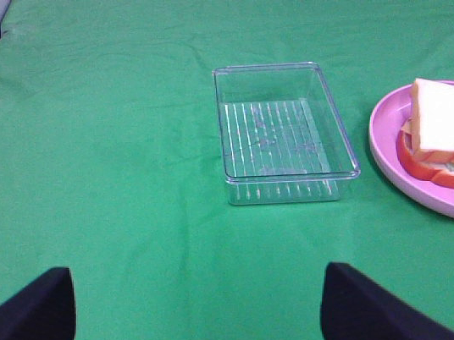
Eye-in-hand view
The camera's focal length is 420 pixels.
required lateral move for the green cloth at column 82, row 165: left
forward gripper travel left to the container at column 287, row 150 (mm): 376
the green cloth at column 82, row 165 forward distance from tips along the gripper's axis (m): 0.367
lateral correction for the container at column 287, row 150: right
